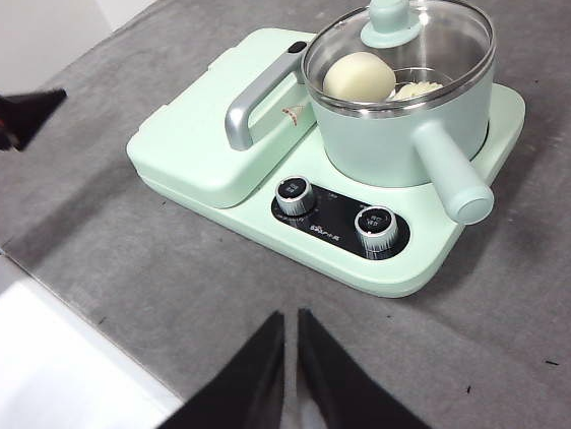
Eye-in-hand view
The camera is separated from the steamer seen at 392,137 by 36 cm.
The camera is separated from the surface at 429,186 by 39 cm.
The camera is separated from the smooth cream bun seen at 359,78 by 41 cm.
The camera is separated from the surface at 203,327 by 43 cm.
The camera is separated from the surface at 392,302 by 40 cm.
